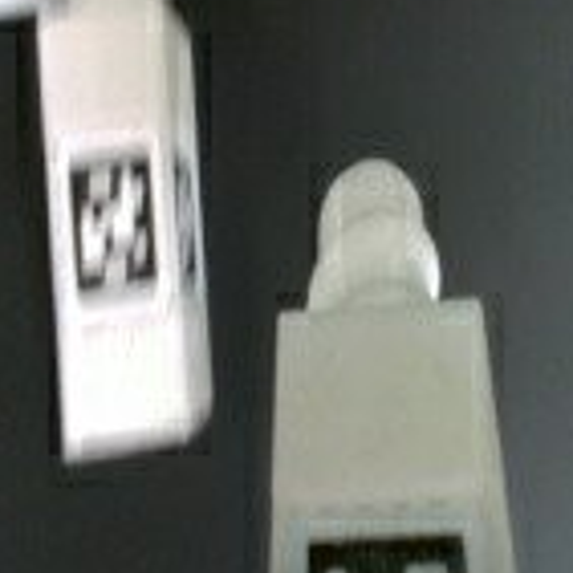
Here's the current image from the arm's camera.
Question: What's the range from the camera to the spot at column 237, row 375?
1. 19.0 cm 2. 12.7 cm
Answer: 1.

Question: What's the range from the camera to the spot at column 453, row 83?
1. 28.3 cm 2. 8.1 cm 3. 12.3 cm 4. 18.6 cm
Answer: 4.

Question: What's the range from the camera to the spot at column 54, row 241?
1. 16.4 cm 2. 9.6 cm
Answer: 1.

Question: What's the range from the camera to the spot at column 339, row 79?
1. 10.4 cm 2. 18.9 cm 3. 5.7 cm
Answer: 2.

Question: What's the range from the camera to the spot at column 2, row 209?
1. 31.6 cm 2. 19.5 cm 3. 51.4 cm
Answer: 2.

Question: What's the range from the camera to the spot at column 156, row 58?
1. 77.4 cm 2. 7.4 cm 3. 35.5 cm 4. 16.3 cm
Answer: 4.

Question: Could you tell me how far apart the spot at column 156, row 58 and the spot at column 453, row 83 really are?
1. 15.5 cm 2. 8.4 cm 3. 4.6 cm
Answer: 2.

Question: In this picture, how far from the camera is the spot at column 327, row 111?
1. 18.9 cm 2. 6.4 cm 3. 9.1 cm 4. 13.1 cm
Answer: 1.

